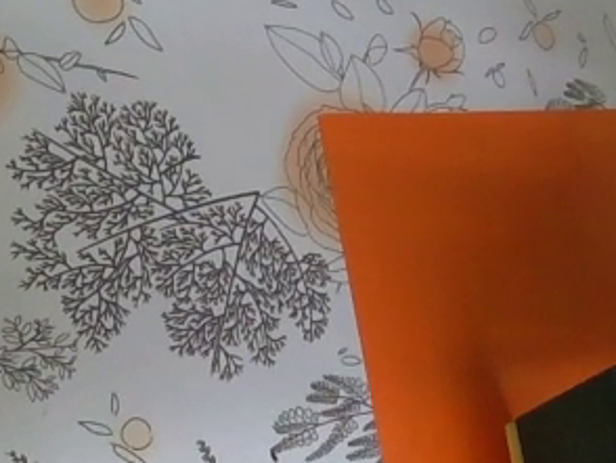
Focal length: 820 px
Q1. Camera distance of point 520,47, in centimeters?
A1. 27.4 cm.

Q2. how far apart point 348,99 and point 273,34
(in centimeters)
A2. Looks like 2.7 cm.

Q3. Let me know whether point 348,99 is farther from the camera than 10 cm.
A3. Yes.

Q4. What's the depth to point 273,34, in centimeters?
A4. It's 22.3 cm away.

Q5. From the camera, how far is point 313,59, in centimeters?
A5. Its depth is about 22.8 cm.

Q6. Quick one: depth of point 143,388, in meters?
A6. Around 0.182 m.

